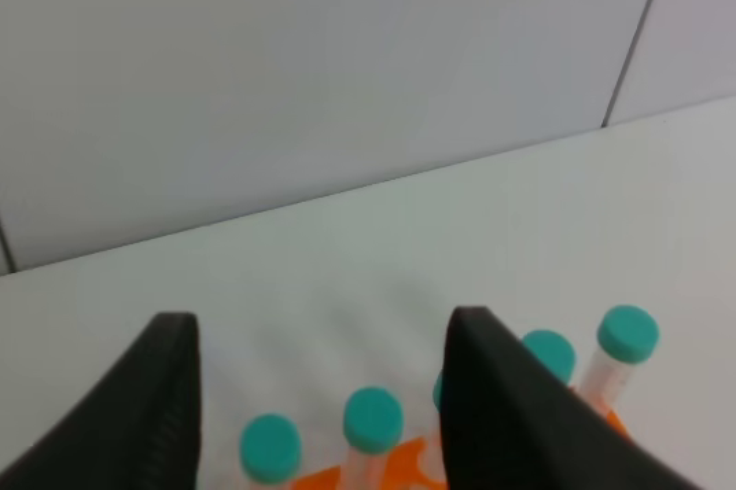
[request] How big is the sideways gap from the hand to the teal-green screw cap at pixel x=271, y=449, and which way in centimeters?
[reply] Left by 1.3 cm.
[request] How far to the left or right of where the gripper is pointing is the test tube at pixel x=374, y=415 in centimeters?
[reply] Right by 2.1 cm.
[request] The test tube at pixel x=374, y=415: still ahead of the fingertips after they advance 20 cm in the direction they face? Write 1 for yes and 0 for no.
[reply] 0
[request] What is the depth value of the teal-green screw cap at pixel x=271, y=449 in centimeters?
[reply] About 27.1 cm.
